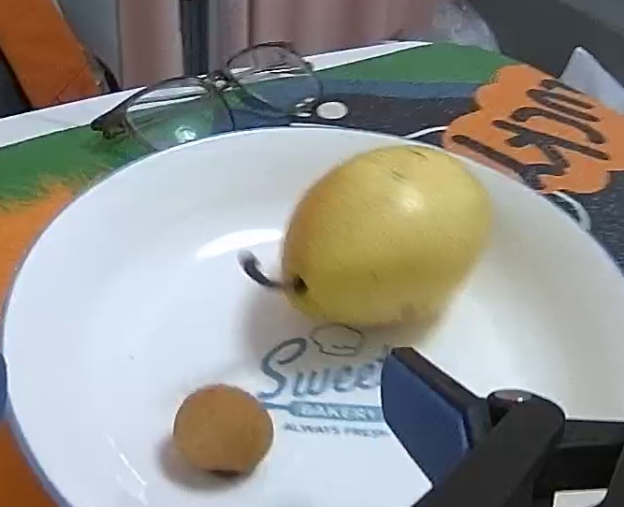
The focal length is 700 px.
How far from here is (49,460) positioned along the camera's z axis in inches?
6.11

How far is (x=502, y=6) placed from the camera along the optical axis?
1822 mm

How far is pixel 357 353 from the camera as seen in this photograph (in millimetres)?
238

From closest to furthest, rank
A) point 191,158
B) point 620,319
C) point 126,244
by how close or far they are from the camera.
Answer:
1. point 620,319
2. point 126,244
3. point 191,158

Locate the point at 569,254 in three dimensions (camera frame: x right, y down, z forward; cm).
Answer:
(9.5, 0.2, 24.4)

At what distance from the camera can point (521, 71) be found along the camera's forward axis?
0.45m

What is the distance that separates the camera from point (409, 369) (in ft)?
0.43

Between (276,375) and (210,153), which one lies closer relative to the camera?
(276,375)

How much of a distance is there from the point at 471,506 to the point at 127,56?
1.56 m

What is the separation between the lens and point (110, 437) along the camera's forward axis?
18.4 centimetres

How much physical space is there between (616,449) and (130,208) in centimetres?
19.2

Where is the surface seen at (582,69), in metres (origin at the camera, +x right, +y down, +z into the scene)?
(0.682, -0.433, 1.593)

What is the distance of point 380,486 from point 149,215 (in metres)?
0.12

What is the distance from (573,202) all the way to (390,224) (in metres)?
0.17

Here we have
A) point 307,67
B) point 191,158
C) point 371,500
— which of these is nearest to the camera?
point 371,500

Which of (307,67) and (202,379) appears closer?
(202,379)

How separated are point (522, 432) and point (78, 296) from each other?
0.16m

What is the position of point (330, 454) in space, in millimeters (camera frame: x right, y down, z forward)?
(7, 61, 206)

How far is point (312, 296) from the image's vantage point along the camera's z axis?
21.3 cm

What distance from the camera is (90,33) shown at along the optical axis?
61.4 cm

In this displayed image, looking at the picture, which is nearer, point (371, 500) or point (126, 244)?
point (371, 500)

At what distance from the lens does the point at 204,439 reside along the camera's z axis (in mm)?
185

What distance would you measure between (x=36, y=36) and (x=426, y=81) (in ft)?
1.09
